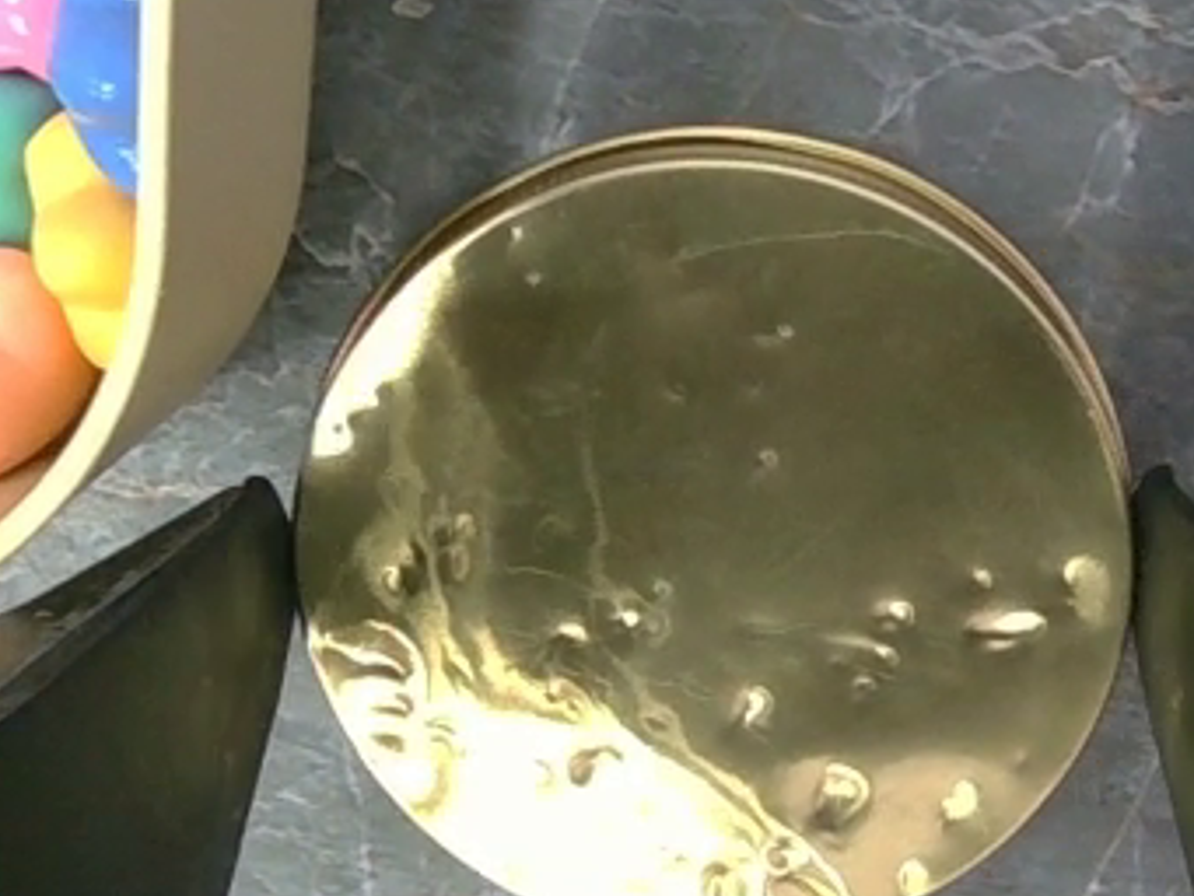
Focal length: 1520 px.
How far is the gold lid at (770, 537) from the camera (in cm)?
14.5
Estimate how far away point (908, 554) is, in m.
0.144
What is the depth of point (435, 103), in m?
0.148
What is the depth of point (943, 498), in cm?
14.3
